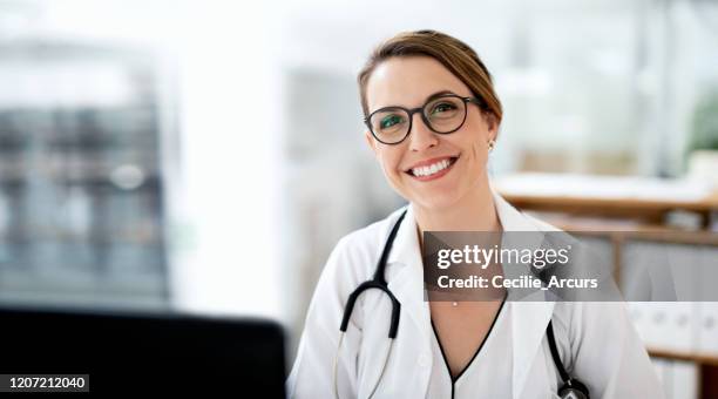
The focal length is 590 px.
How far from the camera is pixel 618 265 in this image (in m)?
1.16

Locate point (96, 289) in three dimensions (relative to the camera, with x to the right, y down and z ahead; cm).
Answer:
(-154, 53, 347)

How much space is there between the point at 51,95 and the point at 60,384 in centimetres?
302

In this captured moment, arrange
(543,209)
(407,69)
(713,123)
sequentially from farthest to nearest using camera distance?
(713,123) > (543,209) > (407,69)

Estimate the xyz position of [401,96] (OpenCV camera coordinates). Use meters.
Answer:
(0.06, -0.14, 0.82)

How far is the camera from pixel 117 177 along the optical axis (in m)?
3.32

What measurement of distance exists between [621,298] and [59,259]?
132 inches

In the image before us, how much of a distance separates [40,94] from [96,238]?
85 centimetres

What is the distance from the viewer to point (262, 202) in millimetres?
2764

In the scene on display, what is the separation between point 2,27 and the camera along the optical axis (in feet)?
10.3

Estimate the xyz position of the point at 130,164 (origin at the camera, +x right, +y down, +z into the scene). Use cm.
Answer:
(-126, -19, 325)

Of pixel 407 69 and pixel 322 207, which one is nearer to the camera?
pixel 407 69

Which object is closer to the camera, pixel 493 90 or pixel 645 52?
pixel 493 90

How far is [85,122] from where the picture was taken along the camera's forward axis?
130 inches

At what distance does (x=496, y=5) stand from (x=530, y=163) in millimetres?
911

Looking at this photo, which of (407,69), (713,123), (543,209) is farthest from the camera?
(713,123)

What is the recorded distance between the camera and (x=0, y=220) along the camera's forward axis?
11.0 ft

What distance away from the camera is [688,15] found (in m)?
3.01

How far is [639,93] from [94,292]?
328cm

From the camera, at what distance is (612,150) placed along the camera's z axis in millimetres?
3320

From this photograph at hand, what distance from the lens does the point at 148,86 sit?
312cm

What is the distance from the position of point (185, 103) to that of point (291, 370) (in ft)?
7.00

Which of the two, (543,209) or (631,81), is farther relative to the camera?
(631,81)
